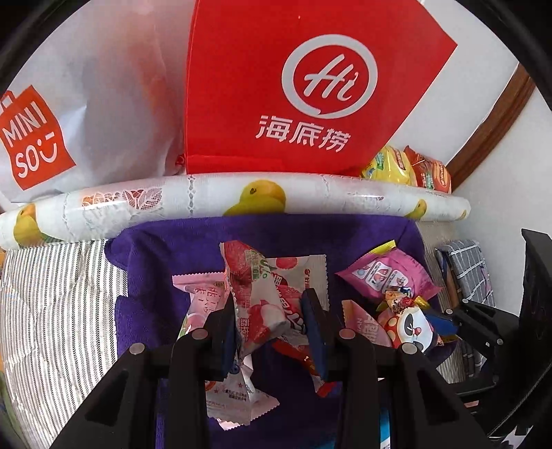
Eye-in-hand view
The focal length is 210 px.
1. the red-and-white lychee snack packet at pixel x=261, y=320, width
Roughly 2.2 centimetres
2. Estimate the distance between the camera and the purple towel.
Roughly 15.4 centimetres
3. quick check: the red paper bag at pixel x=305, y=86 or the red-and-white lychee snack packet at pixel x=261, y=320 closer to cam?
The red-and-white lychee snack packet
